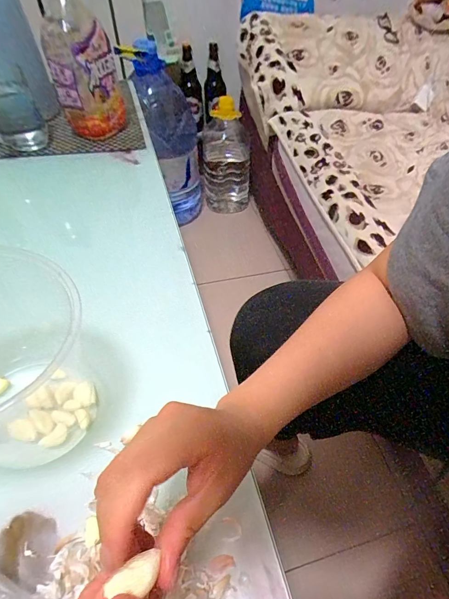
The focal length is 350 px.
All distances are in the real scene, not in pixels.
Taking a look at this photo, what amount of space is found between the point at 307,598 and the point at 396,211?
778 millimetres

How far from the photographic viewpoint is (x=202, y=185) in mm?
1305

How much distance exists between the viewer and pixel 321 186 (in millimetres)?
809

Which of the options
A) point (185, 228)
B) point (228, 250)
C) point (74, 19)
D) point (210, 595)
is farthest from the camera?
point (228, 250)

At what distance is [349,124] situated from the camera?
98.3 centimetres

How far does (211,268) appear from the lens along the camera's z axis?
160.9cm

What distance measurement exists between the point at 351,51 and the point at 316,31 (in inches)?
4.50

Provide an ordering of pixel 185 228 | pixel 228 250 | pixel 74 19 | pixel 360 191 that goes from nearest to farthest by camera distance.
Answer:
pixel 74 19
pixel 360 191
pixel 185 228
pixel 228 250

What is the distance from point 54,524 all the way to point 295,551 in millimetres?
534

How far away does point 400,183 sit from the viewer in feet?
2.708

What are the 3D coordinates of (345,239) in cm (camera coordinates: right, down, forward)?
(24.1, -10.2, 69.6)

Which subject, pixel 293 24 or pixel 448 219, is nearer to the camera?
pixel 448 219

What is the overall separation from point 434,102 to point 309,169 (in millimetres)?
520

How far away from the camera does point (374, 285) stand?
0.326 meters

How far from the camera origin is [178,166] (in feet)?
3.901

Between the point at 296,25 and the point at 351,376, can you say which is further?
the point at 296,25

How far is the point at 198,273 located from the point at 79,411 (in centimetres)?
127.8

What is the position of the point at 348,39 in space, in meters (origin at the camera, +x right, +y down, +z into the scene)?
(0.361, -0.685, 1.112)

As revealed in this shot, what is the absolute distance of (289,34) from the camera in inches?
43.10

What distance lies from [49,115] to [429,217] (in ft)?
2.128

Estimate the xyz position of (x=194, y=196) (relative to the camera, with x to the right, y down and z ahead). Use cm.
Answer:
(-8.4, -31.8, 130.9)

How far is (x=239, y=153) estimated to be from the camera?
129.0 cm

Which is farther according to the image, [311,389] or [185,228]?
[185,228]
